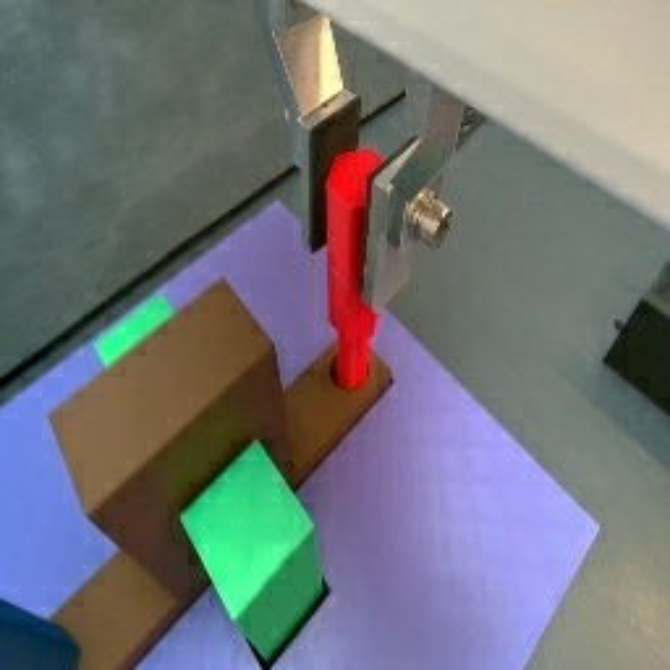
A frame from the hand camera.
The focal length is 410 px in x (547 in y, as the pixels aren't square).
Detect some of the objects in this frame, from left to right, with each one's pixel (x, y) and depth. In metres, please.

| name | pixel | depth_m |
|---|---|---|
| brown block | [121, 613] | 0.155 |
| green block | [150, 315] | 0.165 |
| brown block | [150, 433] | 0.112 |
| green block | [252, 537] | 0.123 |
| brown block | [317, 412] | 0.193 |
| purple board | [443, 543] | 0.173 |

